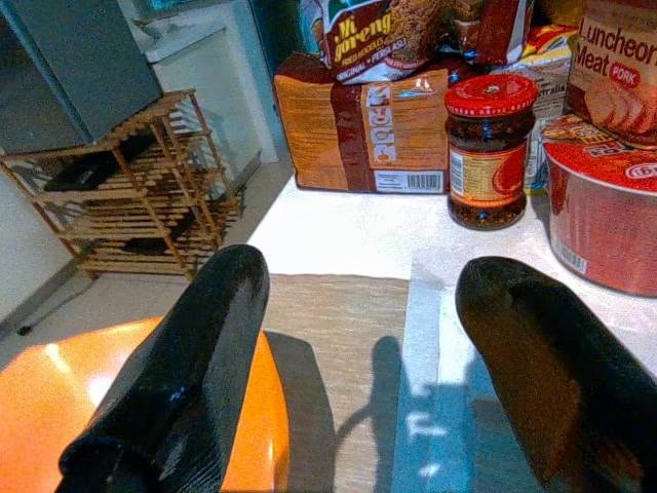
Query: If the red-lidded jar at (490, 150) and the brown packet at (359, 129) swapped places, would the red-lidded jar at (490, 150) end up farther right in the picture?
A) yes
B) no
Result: B) no
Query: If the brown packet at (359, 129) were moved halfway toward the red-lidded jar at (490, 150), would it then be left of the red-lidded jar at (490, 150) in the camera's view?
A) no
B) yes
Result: B) yes
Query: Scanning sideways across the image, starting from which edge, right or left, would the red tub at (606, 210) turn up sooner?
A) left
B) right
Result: B) right
